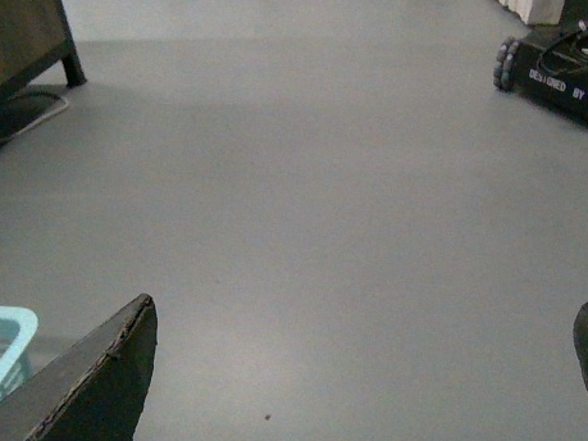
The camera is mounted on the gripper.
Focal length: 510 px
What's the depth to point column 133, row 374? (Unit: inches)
3.6 in
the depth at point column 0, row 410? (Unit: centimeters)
7.0 cm
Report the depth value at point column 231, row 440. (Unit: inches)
24.5 in
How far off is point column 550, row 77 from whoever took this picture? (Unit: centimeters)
122.5 cm
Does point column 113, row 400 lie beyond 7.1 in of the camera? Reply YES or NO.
NO
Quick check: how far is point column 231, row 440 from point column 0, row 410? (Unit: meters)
0.603 m
